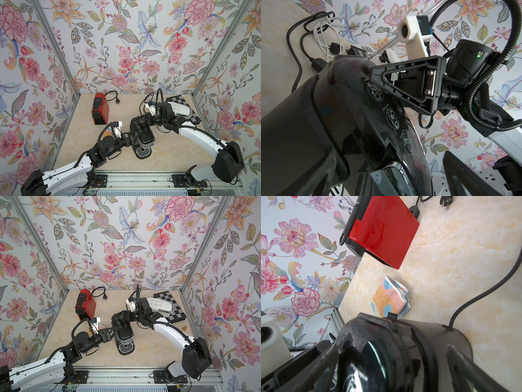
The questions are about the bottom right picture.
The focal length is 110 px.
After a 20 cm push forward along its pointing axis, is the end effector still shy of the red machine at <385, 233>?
Yes
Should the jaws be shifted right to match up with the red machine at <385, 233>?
No
